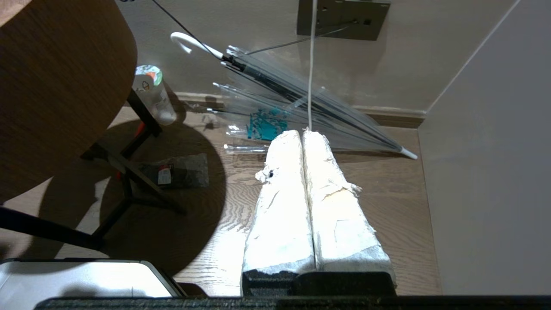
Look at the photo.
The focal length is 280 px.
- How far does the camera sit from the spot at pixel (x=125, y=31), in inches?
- Seen from the camera, the spot at pixel (x=125, y=31) lies at a depth of 15.9 inches.
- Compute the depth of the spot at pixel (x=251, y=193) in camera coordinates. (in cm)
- The range from the camera to the spot at pixel (x=251, y=193) is 79.6 centimeters.
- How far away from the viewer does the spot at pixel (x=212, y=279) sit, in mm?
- Along the camera's viewing axis, the spot at pixel (x=212, y=279) is 703 millimeters out.
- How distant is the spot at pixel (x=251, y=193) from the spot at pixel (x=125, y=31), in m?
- The straight-line distance between the spot at pixel (x=125, y=31) and the spot at pixel (x=251, y=193) is 0.509 meters.
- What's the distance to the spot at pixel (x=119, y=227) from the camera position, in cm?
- In this image, the depth of the spot at pixel (x=119, y=227) is roughly 74.3 centimeters.
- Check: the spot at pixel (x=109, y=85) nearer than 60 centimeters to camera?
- yes
